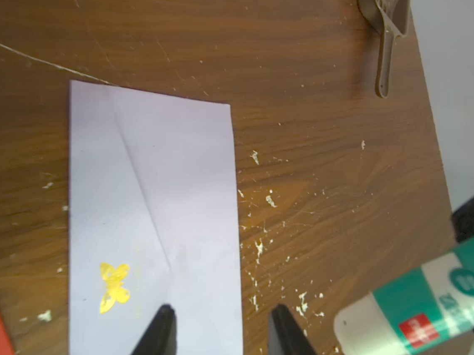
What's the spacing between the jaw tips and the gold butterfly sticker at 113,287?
About 8.9 centimeters from the gold butterfly sticker at 113,287.
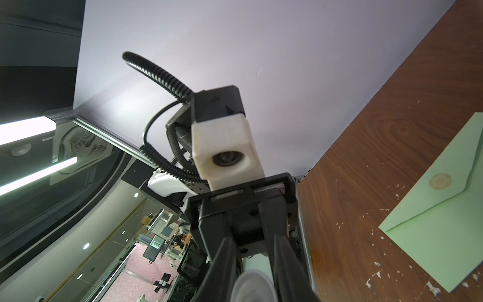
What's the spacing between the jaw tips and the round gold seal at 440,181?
About 37.9 centimeters from the round gold seal at 440,181.
